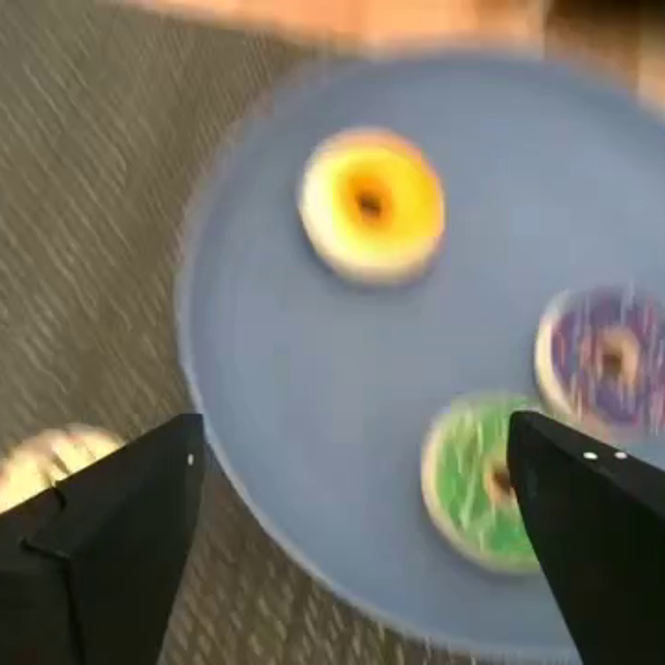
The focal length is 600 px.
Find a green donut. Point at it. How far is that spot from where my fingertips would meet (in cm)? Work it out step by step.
Where the fingertips would meet: at (363, 443), depth ≈ 11.0 cm
Green donut: at (470, 497), depth ≈ 15.8 cm
Forward = object depth - fingertip depth = 15.8 - 11.0 = 4.8 cm
Right of the fingertips ≈ 3.3 cm
Down from the fingertips ≈ 2.3 cm
Distance = sqrt(forward^2 + right^2 + down^2) = sqrt(4.8^2 + 3.3^2 + 2.3^2) = 6.3 cm
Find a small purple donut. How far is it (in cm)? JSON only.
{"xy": [612, 340], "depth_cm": 17.5}
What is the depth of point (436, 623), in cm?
14.1
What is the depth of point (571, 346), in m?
0.17
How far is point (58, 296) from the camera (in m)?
0.18
